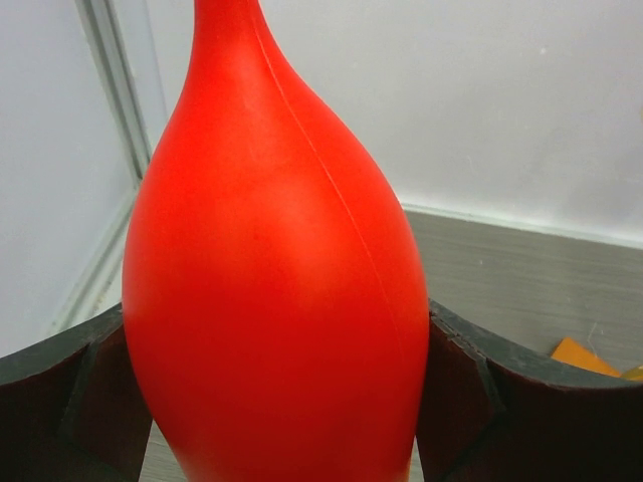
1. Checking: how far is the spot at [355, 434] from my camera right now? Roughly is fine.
About 8 cm
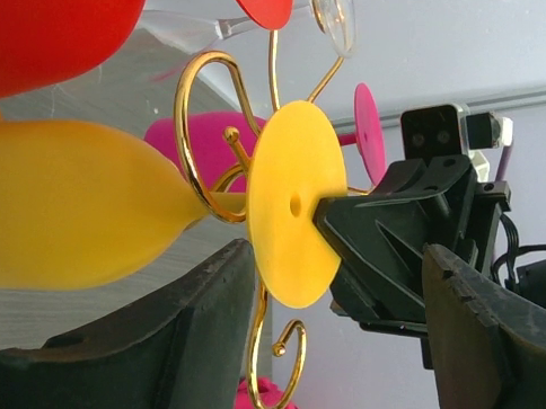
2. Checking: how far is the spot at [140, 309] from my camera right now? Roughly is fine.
About 9 cm
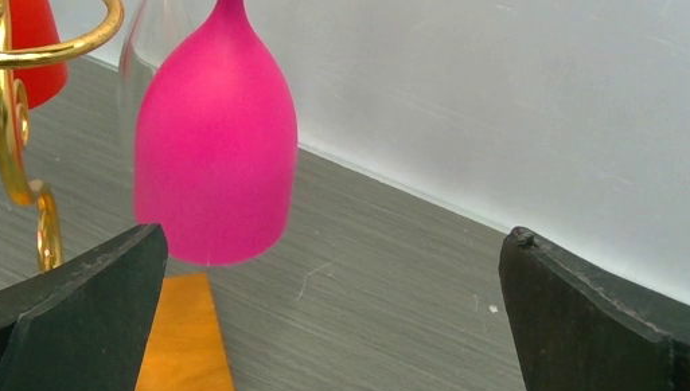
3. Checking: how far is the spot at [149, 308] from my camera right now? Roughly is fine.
About 14 cm
